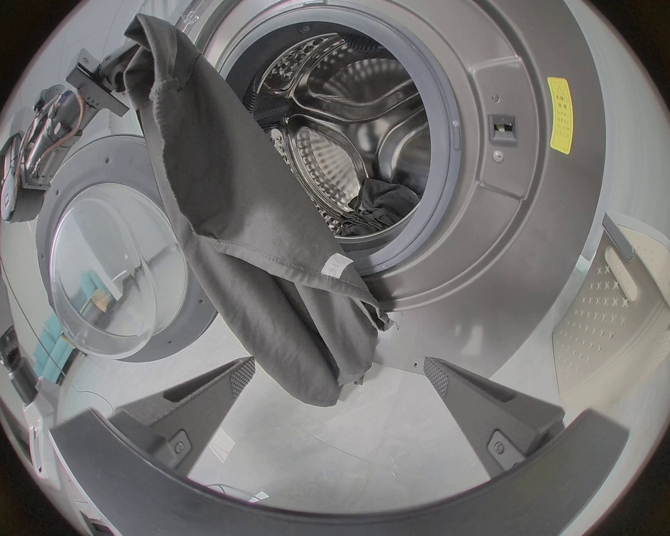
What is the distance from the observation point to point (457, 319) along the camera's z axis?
8.26 inches

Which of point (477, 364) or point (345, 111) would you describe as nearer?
point (477, 364)

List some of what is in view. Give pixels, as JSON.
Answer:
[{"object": "garment", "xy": [258, 230]}]

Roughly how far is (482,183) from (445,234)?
0.057 meters

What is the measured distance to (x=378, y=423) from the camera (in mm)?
318

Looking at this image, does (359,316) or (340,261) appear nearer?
(340,261)

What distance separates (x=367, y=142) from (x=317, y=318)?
399 mm

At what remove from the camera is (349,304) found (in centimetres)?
22.7

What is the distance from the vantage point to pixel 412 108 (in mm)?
281

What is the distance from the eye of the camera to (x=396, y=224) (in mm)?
258

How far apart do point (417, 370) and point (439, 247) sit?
0.334 m

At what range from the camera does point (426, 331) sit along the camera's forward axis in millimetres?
255

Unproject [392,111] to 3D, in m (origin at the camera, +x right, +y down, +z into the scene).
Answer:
(0.119, -0.332, 0.300)

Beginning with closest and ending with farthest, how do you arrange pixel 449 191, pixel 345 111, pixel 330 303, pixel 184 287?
pixel 449 191 < pixel 330 303 < pixel 184 287 < pixel 345 111

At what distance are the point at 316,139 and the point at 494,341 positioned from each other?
0.575 m

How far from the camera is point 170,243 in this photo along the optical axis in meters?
0.244

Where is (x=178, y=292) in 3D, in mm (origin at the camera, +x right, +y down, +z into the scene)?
(-303, 48, 278)

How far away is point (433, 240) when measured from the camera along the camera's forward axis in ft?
0.542
